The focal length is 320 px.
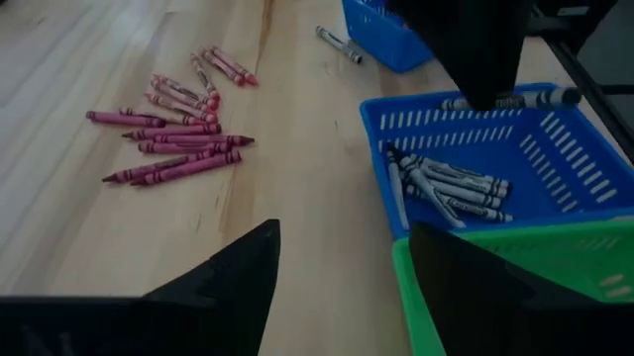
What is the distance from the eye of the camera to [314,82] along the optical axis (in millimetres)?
336

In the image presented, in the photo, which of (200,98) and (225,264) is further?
(200,98)

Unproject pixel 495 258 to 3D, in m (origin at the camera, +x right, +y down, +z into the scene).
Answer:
(0.043, 0.019, 0.078)

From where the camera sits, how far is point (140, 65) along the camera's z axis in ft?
1.190

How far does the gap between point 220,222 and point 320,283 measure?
8.9cm

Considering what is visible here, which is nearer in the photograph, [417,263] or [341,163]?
[417,263]

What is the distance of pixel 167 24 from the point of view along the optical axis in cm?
41.3

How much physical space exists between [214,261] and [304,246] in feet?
0.527

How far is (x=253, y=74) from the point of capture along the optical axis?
0.341 m

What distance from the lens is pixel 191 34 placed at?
1.303 feet

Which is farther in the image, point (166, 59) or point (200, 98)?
point (166, 59)

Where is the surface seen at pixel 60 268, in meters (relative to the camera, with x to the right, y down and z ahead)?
(-0.183, 0.062, 0.225)

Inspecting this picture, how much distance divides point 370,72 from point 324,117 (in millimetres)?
84

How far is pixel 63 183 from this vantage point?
268 millimetres

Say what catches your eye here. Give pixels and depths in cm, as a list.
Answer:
- wooden table [59, 59]: 37.3 cm

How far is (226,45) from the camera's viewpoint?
14.96 inches

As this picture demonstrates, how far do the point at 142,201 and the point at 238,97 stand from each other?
0.137m

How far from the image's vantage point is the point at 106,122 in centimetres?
30.8
